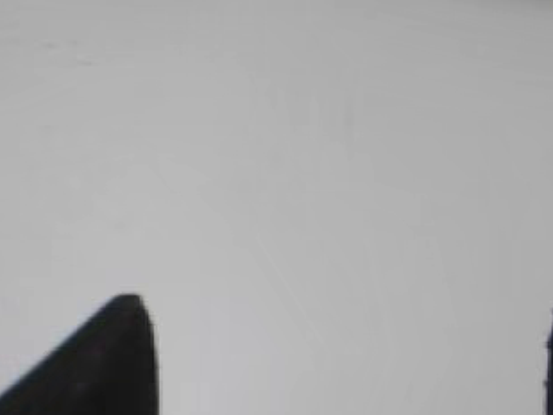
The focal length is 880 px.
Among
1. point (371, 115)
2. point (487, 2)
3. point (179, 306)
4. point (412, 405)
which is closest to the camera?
point (412, 405)

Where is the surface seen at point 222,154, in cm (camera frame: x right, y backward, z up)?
(-2.6, -43.0, 2.6)

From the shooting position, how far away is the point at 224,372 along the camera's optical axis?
1.185ft

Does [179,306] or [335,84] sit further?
[335,84]

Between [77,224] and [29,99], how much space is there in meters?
0.086

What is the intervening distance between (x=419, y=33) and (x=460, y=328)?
0.601 feet

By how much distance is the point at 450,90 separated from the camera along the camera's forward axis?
44.7 cm

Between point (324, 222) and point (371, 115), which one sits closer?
point (324, 222)

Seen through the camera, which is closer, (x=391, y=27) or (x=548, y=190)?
(x=548, y=190)

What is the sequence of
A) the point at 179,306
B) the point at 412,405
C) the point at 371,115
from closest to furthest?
1. the point at 412,405
2. the point at 179,306
3. the point at 371,115

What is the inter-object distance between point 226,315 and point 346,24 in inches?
7.47

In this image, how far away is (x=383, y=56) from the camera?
464 mm

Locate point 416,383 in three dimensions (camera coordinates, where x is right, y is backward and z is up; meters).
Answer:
(0.056, -0.352, -0.071)

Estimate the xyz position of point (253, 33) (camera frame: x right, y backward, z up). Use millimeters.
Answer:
(-13, -481, 95)

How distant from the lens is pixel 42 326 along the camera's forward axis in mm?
380

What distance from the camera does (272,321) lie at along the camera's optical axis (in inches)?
14.70

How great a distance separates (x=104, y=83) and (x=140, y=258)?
0.113m

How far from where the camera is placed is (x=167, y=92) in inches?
18.01

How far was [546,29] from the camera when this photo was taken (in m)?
0.470

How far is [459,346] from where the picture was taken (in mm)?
360

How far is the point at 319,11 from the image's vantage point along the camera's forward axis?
48.8cm

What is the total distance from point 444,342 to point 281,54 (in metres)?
0.187
